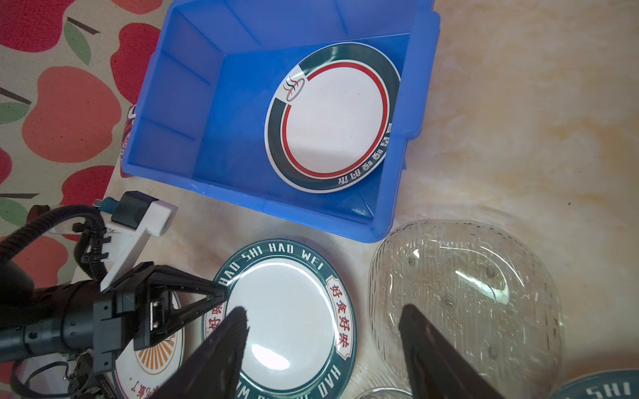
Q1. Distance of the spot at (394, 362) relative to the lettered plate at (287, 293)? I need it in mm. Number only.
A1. 132

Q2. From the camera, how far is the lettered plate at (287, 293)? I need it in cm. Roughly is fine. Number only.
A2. 27

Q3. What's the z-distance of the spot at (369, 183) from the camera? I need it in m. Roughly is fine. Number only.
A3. 0.25

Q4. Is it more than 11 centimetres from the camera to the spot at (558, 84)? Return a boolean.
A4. true

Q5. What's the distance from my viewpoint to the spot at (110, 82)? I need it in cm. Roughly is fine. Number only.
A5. 51

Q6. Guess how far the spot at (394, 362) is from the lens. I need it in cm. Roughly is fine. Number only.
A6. 22

